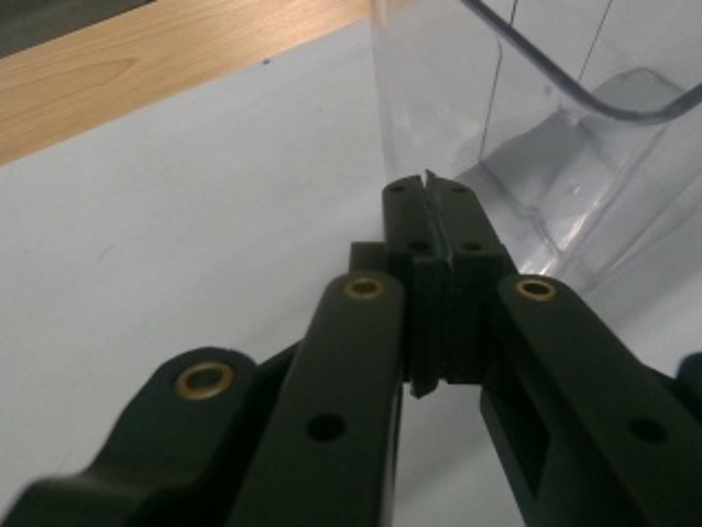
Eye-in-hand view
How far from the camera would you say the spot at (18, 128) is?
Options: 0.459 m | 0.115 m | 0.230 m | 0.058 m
0.230 m

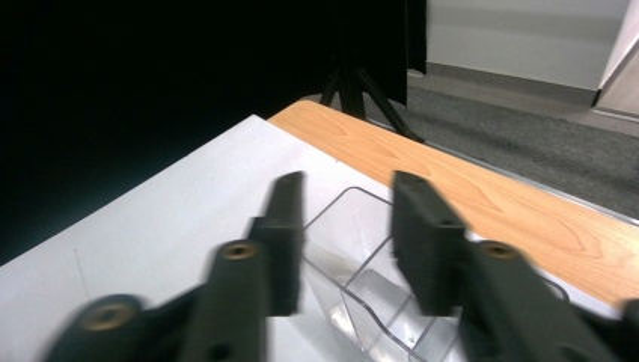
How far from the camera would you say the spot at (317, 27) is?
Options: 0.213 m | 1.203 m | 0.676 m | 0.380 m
1.203 m

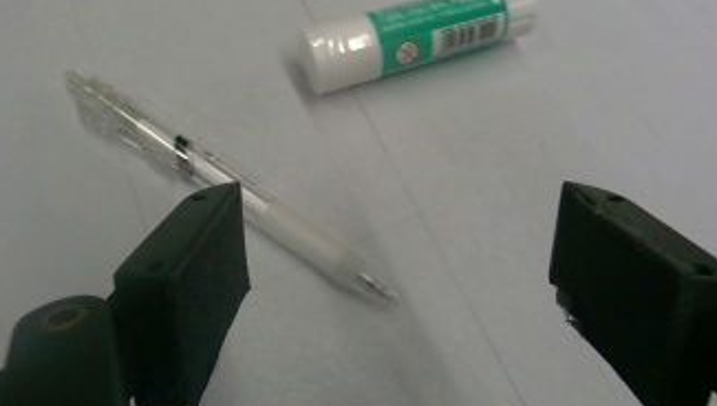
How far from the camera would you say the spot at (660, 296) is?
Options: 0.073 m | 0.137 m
0.073 m

